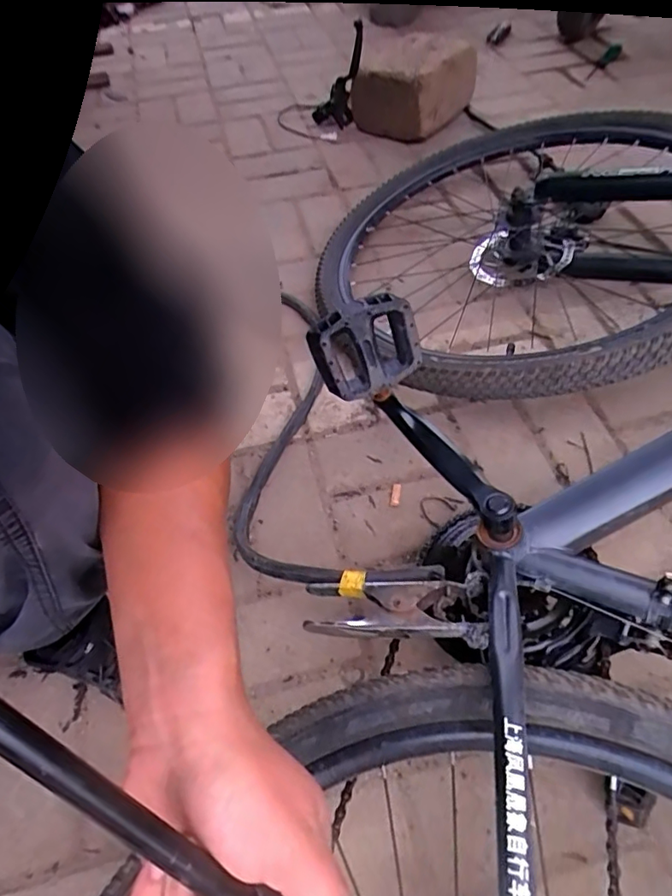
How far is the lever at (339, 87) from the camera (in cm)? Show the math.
Edge pixels: (361, 20), (315, 122)
Physical size ≈ 21.7 cm
Size in the image = √((361 - 315)² + (122 - 20)²) = 112 px
Focal length ≈ 520 px
Distance from the camera = focal length · physical size / size in the image = 520 · 21.7 / 112 = 100.8 cm
